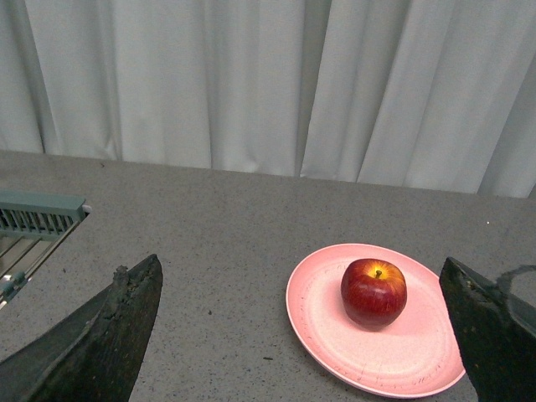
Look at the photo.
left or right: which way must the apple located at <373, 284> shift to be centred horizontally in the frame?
left
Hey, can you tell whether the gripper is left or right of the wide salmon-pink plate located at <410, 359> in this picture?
left
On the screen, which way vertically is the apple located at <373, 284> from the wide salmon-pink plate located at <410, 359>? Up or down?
up
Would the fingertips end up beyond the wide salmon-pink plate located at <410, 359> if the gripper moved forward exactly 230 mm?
yes
